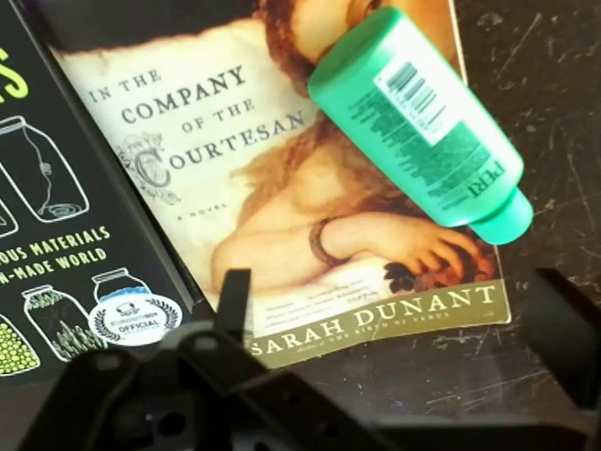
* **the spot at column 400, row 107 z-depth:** 176 millimeters.
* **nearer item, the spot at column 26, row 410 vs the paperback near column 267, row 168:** The paperback near column 267, row 168.
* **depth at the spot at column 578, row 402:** 137 millimeters.
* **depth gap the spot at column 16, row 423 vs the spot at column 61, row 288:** 95 millimeters.
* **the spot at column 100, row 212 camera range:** 225 millimeters.
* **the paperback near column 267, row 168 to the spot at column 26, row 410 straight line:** 230 millimeters.
